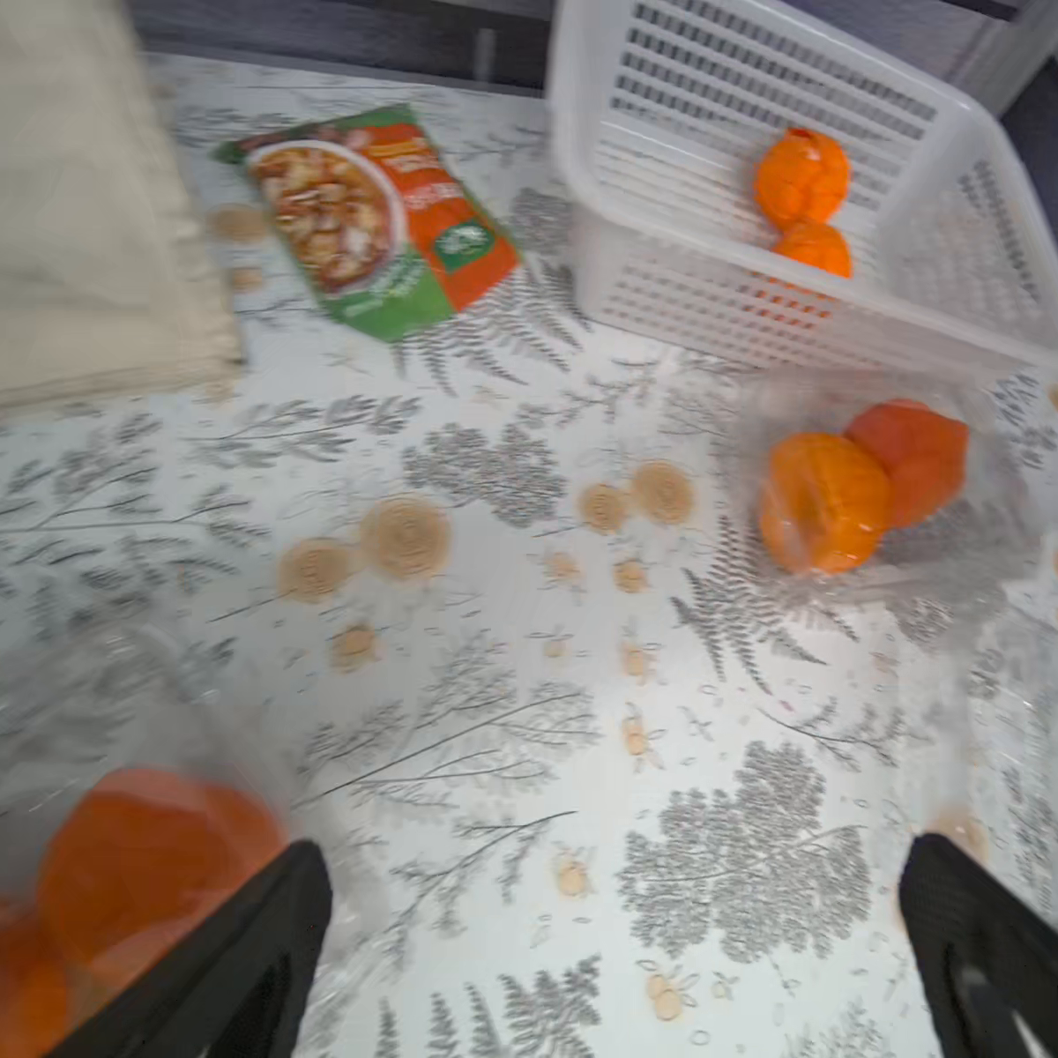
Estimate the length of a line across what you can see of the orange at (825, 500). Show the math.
Actual size ≈ 7.0 cm
Edge pixels: (819, 571), (831, 434)
Size in pixels = √((831 - 819)² + (571 - 434)²) = 138 px
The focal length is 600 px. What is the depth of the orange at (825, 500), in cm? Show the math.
Distance from the camera = focal length · actual size / size in pixels = 600 · 7.0 / 138 = 30.4 cm
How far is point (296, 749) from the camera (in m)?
0.239
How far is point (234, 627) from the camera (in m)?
0.249
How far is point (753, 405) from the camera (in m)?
0.404
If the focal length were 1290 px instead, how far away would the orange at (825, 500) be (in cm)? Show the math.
Distance from the camera = focal length · actual size / size in pixels = 1290 · 7.0 / 138 = 65.4 cm
